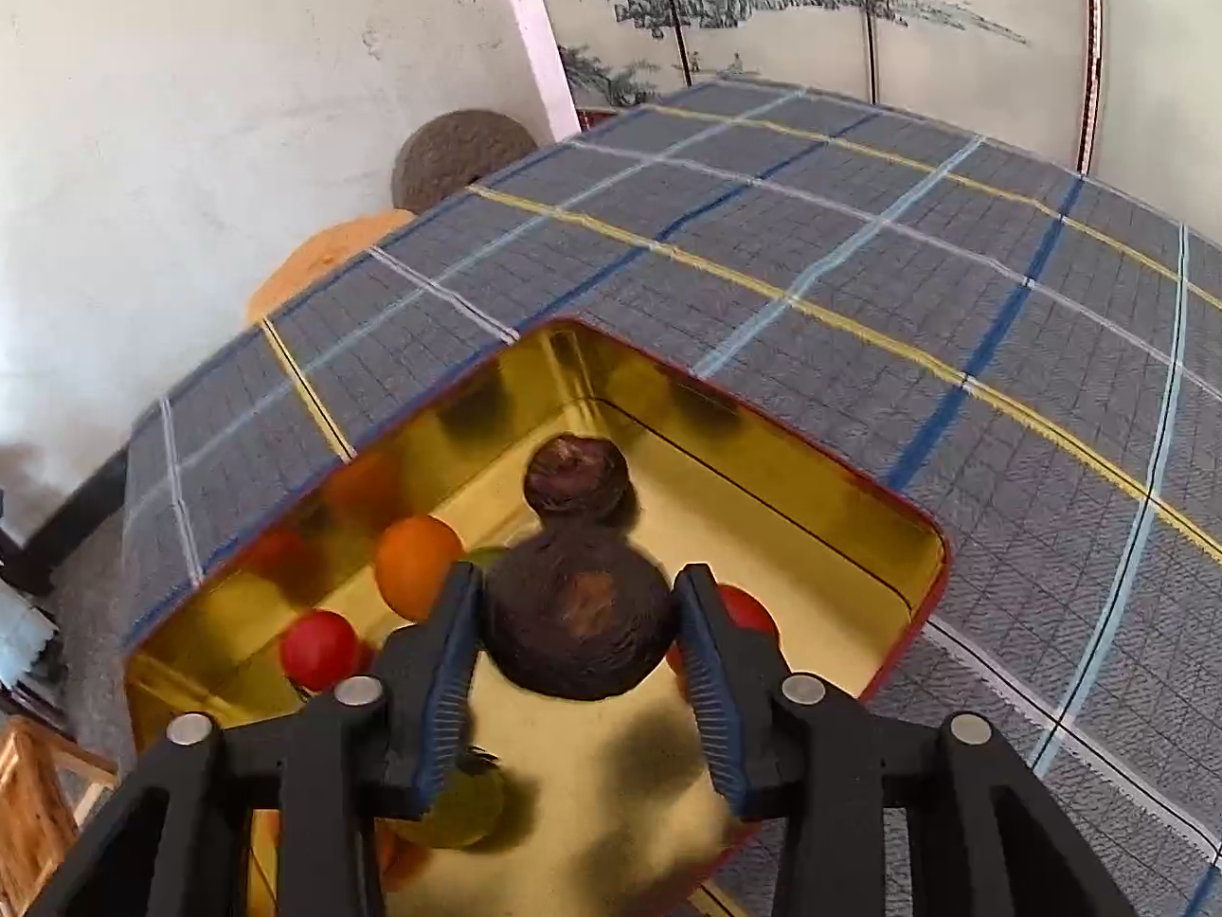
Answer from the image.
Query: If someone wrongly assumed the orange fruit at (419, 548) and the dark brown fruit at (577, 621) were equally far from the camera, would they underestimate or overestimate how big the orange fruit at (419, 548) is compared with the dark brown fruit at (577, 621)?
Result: underestimate
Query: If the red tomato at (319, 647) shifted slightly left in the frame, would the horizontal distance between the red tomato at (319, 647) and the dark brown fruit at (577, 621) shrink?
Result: no
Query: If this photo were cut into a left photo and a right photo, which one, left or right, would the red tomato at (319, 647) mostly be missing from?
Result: right
